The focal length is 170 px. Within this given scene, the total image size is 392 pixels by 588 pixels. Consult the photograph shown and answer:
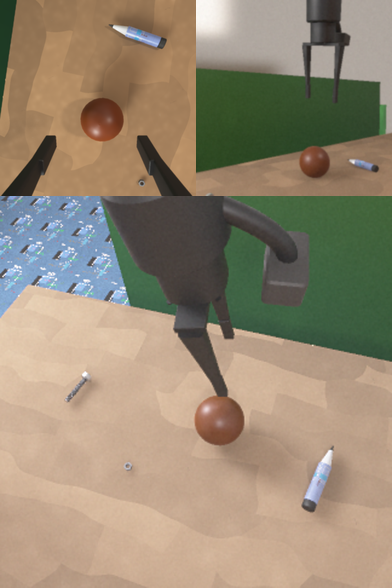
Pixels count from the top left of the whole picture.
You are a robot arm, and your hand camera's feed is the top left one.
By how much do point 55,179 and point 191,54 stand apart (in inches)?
12.65

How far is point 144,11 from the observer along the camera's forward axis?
0.897ft

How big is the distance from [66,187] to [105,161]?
90mm

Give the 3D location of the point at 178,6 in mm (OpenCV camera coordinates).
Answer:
(128, -144, 267)

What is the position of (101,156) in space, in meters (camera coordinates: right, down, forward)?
(0.005, 0.105, 0.299)

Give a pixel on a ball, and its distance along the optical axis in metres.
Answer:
(102, 119), 0.227 metres

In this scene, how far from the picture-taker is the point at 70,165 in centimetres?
30.7

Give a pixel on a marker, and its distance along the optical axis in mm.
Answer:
[141,36], 262 mm

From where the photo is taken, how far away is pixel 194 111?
0.905 feet

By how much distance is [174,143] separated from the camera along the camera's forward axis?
0.283 meters

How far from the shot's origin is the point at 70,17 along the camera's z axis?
288mm

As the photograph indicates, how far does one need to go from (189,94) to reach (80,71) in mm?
185

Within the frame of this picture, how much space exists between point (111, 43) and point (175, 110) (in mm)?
153

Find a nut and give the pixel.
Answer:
(143, 183)

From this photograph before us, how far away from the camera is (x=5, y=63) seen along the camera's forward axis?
0.770m

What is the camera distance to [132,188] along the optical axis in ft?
0.974

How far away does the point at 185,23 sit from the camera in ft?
0.879
